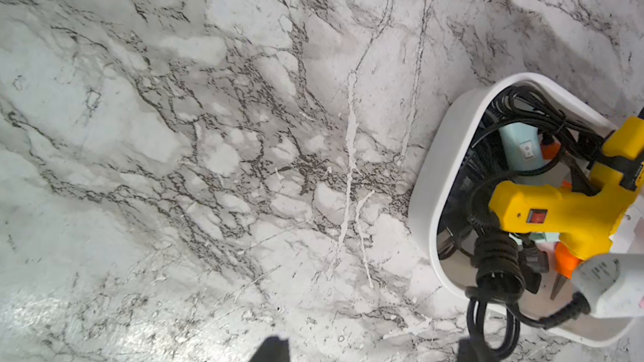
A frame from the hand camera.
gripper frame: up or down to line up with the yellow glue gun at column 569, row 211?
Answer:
down
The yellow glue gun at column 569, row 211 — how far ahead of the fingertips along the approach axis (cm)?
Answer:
14.5 centimetres
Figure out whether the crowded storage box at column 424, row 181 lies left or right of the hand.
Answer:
right
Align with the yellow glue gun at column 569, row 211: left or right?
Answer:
right
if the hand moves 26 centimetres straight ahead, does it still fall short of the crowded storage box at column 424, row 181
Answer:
no
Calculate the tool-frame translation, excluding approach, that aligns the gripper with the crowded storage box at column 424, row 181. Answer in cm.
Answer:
right: 4.7 centimetres / down: 7.7 centimetres
